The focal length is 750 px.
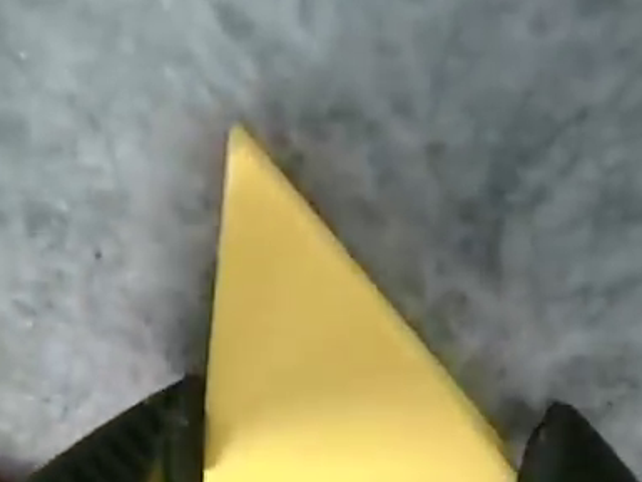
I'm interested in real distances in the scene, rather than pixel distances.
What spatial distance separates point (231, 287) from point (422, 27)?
4.1 centimetres

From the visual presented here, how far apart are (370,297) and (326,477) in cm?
3.2

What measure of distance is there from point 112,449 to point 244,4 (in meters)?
0.061

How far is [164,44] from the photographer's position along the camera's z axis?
9.5 cm

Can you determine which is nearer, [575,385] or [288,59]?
[288,59]

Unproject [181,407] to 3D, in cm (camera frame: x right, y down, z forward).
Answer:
(-2.0, 2.4, 10.8)

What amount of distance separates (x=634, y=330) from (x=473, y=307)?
0.077 feet

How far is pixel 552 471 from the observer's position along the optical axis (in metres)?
0.101

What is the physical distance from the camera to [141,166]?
101 mm

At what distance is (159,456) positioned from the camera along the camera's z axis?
4.10 inches

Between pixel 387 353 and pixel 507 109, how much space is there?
3.6 cm

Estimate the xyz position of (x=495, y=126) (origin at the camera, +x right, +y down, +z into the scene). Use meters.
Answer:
(0.022, -0.015, 0.101)

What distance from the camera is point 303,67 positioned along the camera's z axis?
0.097 metres

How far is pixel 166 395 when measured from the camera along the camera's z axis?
0.110 metres

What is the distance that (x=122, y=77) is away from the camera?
96mm

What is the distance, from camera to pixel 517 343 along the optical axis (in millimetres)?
114

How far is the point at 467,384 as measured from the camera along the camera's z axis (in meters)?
0.116

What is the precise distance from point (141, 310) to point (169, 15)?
1.68 inches

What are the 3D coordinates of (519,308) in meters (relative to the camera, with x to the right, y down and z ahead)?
(0.029, 0.010, 0.112)
